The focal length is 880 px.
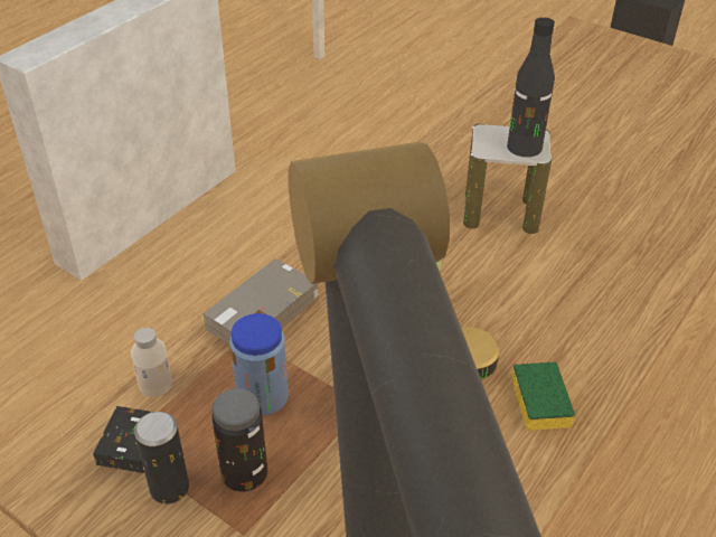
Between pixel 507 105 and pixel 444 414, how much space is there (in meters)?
1.417

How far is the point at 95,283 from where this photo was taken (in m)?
2.714

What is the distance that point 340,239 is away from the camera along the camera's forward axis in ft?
2.277

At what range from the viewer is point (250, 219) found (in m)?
2.952

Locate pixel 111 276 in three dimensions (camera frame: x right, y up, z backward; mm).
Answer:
(-769, -26, -2737)

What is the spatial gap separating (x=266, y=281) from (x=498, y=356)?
38.7cm

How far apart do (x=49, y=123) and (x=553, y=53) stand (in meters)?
1.325

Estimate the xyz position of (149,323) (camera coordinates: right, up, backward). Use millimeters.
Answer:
(-614, -163, -2587)

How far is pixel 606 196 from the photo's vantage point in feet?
5.482

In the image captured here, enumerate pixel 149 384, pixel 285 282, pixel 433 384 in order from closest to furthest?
pixel 433 384 < pixel 149 384 < pixel 285 282

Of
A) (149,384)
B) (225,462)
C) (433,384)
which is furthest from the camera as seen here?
(149,384)

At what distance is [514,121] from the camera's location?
1473mm

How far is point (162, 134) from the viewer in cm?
275.6

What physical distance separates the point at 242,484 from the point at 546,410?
43.5 cm

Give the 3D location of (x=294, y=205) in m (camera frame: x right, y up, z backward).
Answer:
(-0.054, 0.054, -0.753)

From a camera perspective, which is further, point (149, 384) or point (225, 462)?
point (149, 384)

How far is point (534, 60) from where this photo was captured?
4.583 ft

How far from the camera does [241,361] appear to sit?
1198mm

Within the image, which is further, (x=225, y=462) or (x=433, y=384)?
(x=225, y=462)

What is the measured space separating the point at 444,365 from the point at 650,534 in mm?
1702

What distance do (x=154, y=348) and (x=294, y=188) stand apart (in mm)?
596

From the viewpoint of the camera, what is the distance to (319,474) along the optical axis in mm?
1203
